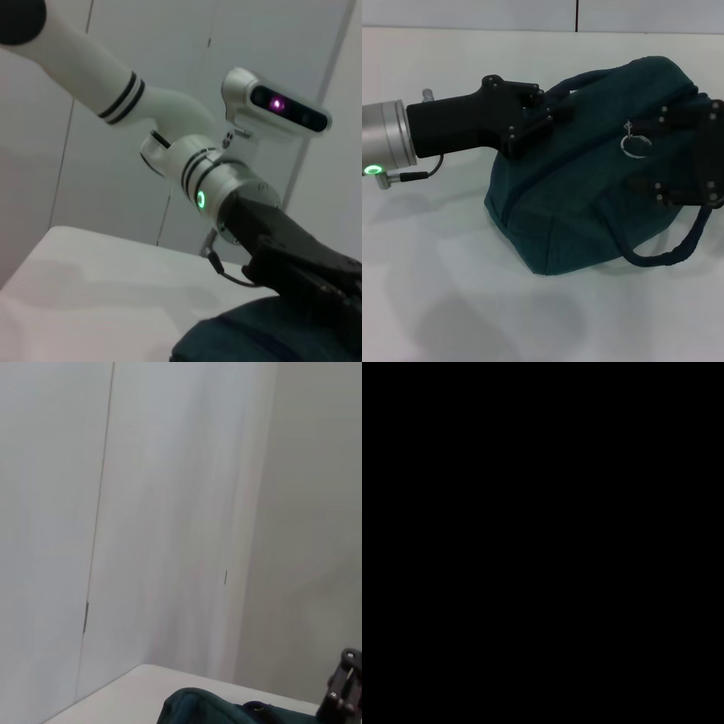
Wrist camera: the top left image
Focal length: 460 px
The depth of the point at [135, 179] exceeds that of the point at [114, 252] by 0.88 meters.
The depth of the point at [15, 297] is 0.55 meters.
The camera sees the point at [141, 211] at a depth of 1.65 meters.
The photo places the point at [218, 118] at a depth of 1.48 meters.
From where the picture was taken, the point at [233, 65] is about 1.43 meters away.
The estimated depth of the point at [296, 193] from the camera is 1.44 meters.
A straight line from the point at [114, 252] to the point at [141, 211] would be 0.91 meters long.
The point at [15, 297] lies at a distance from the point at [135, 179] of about 1.08 meters.
